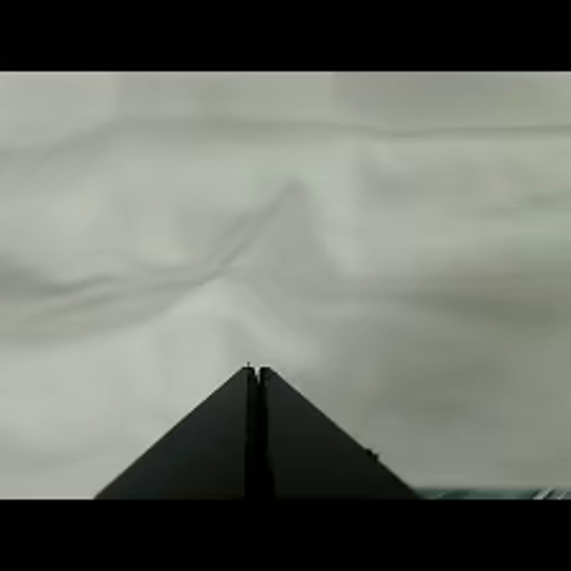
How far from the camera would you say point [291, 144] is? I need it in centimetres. 27.0 cm
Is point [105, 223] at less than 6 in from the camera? No
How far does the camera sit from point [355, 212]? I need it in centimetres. 29.9 cm
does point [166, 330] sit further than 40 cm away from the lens No
